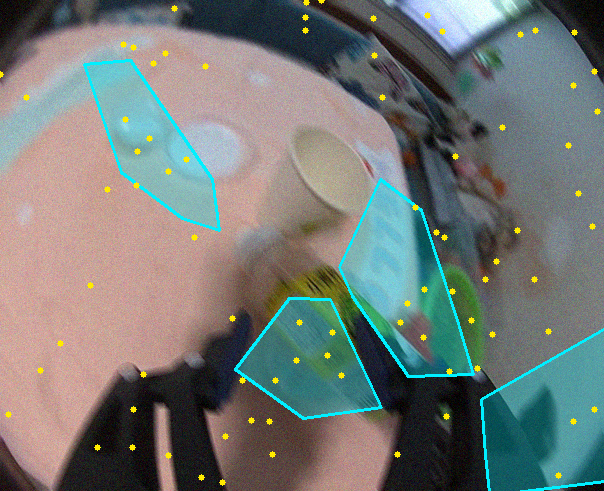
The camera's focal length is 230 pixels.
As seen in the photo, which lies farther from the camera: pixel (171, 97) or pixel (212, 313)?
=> Pixel (171, 97).
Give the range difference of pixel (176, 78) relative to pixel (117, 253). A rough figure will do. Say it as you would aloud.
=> Seven centimetres.
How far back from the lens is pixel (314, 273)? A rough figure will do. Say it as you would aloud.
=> Fourteen centimetres.
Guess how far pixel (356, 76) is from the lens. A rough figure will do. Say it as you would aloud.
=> Seventy-seven centimetres.
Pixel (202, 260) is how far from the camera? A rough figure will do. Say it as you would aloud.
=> Seventeen centimetres.
